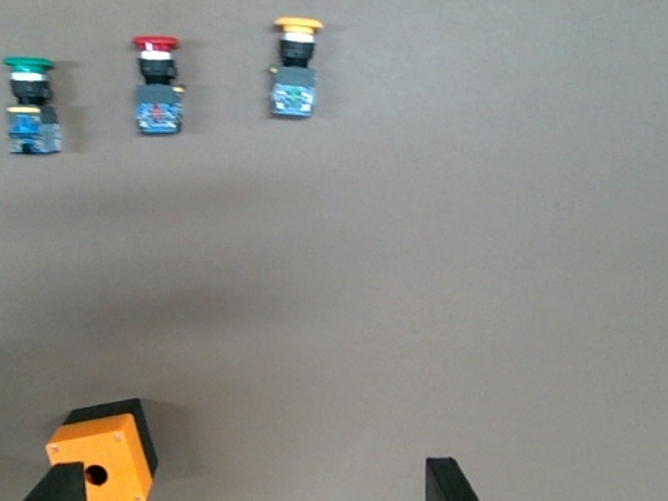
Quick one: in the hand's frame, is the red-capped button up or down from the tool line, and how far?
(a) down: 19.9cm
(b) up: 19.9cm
b
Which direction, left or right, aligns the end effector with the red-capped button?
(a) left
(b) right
a
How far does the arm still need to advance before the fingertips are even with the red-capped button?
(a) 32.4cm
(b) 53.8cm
a
